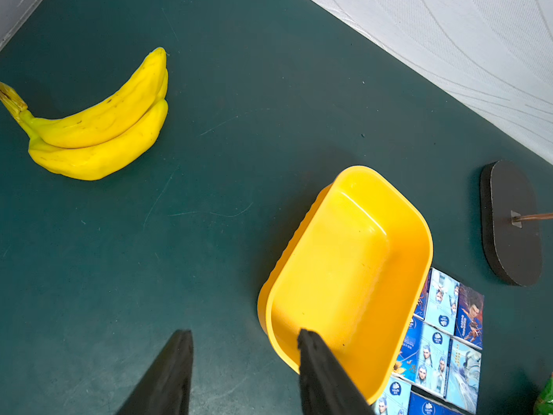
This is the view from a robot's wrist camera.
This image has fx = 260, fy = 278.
Please tell me how far I should go up or down in the tool frame to center on the box at pixel 460,395. (in metres)
Down: 0.301 m

Sideways move to line up with the yellow-orange plastic tub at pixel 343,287, please. (in metres)
Right: 0.130 m

Is the box at pixel 460,395 still farther away than 0.07 m along the line the tool tip is pointing?
Yes

Looking down the gripper's axis, how far ahead of the tips is the yellow-orange plastic tub? (in metres)
About 0.206 m

